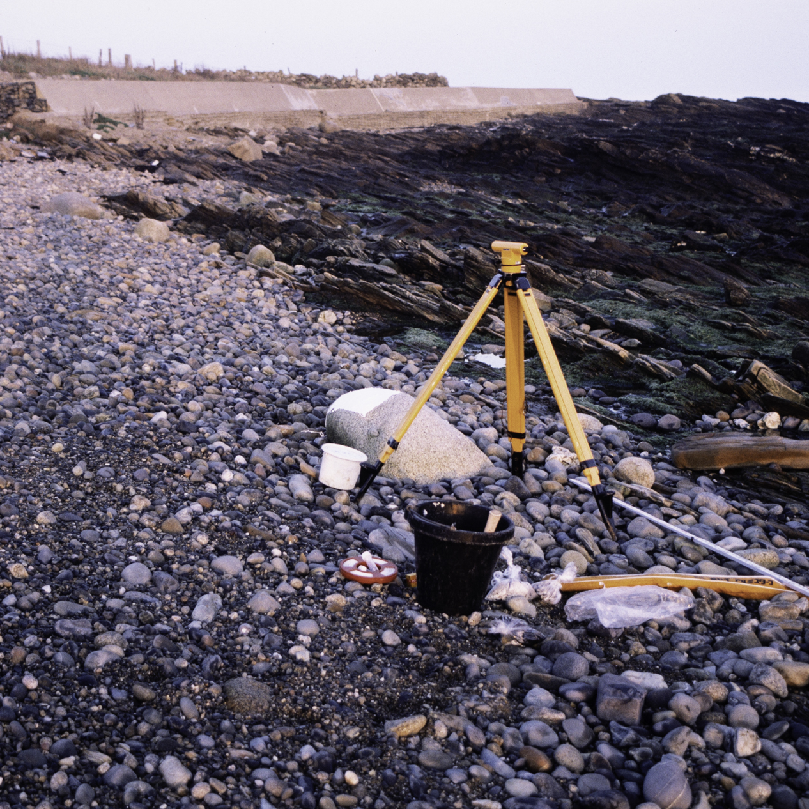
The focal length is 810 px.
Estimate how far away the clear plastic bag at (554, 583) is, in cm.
401.6
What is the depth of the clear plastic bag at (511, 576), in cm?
399.5
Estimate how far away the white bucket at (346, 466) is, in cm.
506.2
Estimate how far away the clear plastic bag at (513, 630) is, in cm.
373.0
